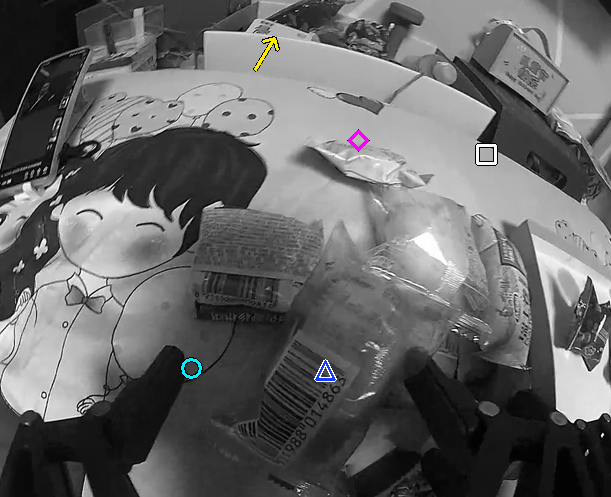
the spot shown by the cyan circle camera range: 118mm
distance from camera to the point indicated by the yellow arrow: 278mm
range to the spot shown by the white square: 306mm
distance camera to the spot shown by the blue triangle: 79mm
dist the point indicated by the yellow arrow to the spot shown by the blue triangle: 356mm
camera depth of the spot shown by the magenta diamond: 237mm
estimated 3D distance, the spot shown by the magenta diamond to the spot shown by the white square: 204mm
